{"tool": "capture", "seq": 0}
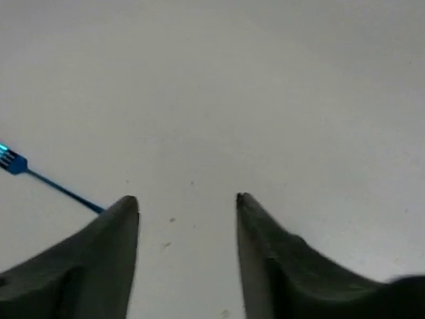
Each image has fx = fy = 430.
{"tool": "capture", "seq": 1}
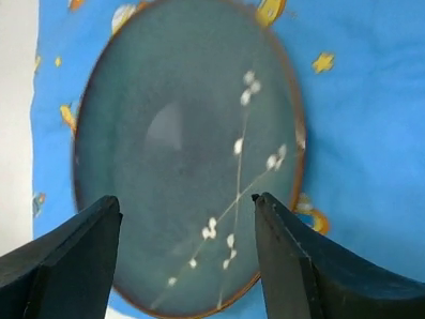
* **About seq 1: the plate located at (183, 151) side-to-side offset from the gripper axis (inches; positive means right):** -0.3
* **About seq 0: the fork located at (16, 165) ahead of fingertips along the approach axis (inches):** 8.7
